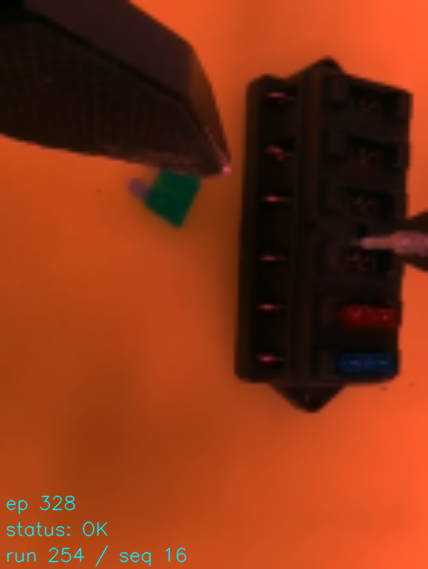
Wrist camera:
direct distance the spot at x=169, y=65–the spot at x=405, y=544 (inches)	8.1
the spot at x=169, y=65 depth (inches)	2.9
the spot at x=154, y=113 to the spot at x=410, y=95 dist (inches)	5.0
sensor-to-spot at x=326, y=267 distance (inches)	6.6
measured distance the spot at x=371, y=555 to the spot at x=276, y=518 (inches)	1.8
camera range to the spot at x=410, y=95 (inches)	7.1
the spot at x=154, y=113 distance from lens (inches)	3.1
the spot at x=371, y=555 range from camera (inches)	8.3
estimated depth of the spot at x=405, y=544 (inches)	8.6
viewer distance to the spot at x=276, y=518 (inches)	7.7
